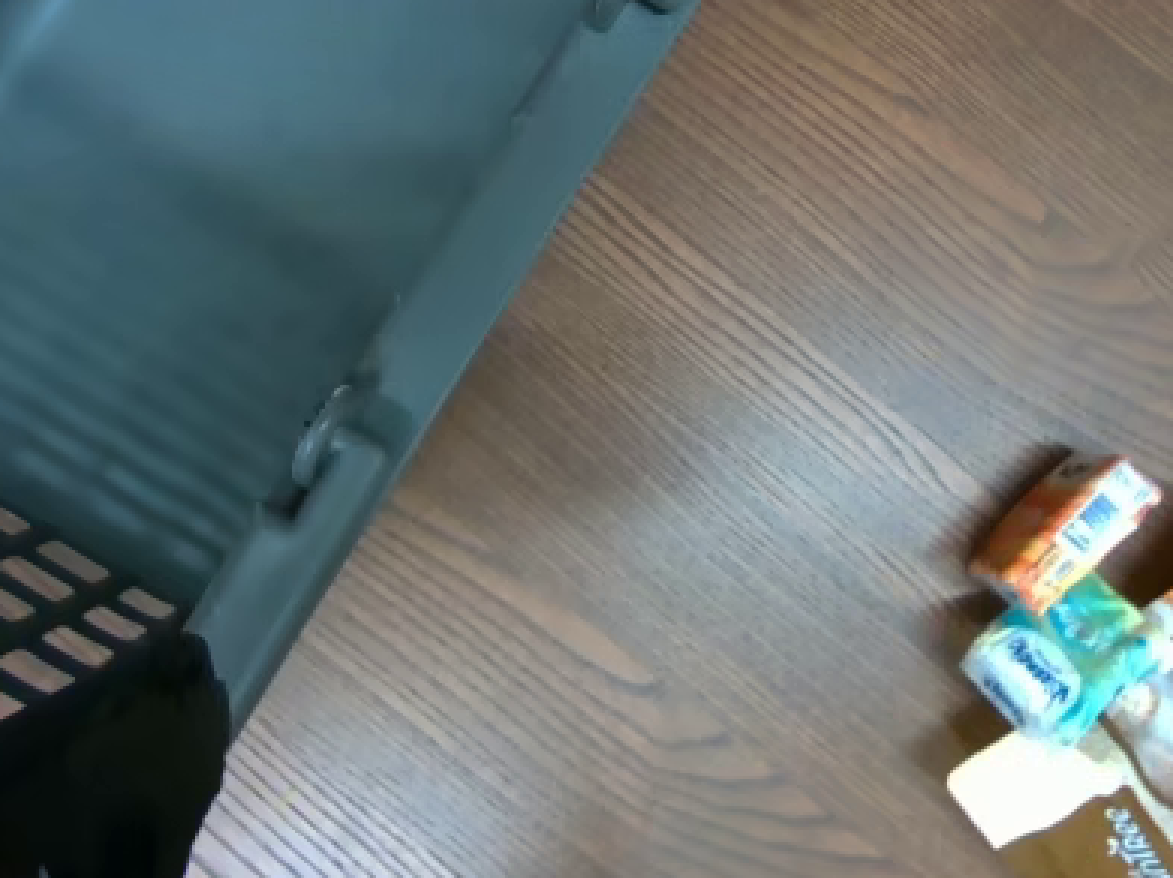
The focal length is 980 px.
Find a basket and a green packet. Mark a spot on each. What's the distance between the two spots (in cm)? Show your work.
Basket: pixel (197, 70), depth: about 40.9 cm
Green packet: pixel (1051, 663), depth: about 41.9 cm
Offset in the image plane: about 44.2 cm
Depth offset = 41.9 - 40.9 = 1.0 cm
Straight-line distance = sqrt(offset in the image plane^2 + depth offset^2) = sqrt(44.2^2 + 1.0^2) = 44.2 cm
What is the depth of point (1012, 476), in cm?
45.7
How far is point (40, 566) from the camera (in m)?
0.36
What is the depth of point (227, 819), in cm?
42.2
